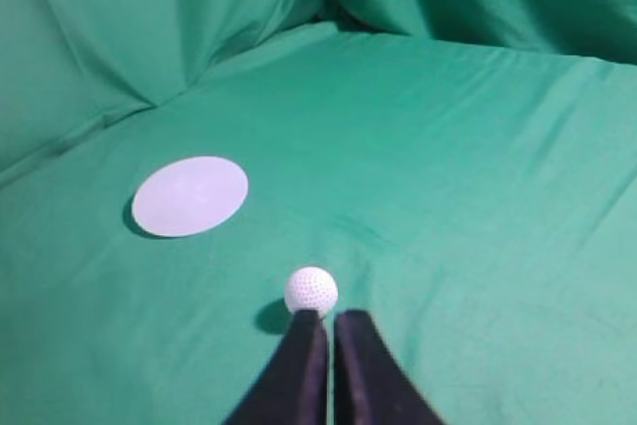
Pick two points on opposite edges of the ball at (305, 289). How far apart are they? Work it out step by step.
Actual span ≈ 3.7 cm
Edge pixels: (286, 286), (336, 295)
Span in pixels = sqrt((336 - 286)^2 + (295 - 286)^2) = 51 px
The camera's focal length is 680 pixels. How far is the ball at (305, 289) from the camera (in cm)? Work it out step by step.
Depth = focal length * actual span / span in pixels = 680 * 3.7 / 51 = 49.3 cm
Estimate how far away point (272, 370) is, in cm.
9.2
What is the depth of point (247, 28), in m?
0.98
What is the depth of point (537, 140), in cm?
64.8
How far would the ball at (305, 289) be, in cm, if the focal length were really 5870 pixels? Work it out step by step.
Depth = focal length * actual span / span in pixels = 5870 * 3.7 / 51 = 425.9 cm
